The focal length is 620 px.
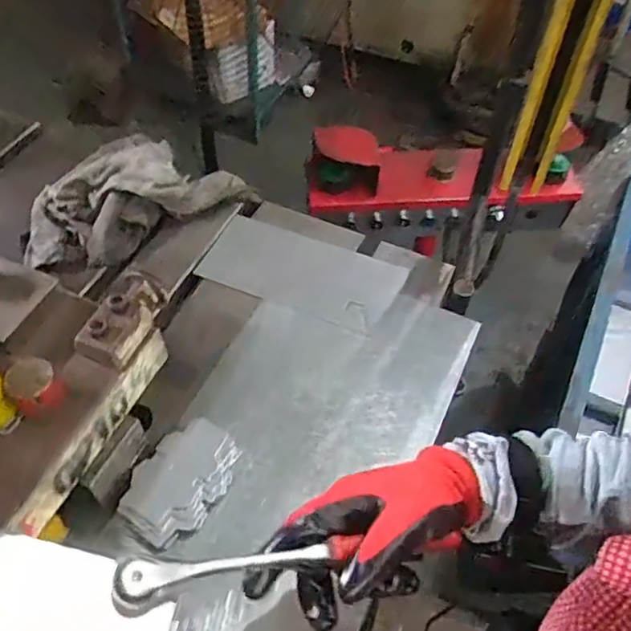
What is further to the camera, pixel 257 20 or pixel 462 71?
pixel 462 71

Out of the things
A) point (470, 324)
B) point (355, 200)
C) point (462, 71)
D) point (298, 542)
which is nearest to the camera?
point (298, 542)

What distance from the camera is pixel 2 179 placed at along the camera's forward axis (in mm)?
1032

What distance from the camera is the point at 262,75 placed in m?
2.577

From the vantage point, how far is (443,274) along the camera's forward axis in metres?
0.826

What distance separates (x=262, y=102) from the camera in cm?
280.5

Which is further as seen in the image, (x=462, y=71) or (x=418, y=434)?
(x=462, y=71)

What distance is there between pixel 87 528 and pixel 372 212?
0.904 meters

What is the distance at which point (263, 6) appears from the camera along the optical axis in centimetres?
251.9

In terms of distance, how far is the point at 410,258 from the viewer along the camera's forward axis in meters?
0.843

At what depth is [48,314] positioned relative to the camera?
589 millimetres

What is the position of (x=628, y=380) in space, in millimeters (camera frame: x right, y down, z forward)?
(752, 157, 1489)

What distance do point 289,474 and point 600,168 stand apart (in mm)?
1249

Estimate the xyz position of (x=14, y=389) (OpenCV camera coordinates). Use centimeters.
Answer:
(-24.4, 6.0, 50.3)

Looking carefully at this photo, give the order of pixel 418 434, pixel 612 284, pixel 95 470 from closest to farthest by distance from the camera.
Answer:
1. pixel 95 470
2. pixel 418 434
3. pixel 612 284

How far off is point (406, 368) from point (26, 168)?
0.732 meters

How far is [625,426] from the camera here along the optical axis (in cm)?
143.7

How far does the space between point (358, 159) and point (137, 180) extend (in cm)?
53.7

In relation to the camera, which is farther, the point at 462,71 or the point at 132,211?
the point at 462,71

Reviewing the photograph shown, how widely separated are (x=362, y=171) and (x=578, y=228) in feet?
1.862

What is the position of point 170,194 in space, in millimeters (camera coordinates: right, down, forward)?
(-194, -162, 832)

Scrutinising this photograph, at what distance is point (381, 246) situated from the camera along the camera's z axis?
2.804 feet

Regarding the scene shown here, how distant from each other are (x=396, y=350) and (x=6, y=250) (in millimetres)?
709
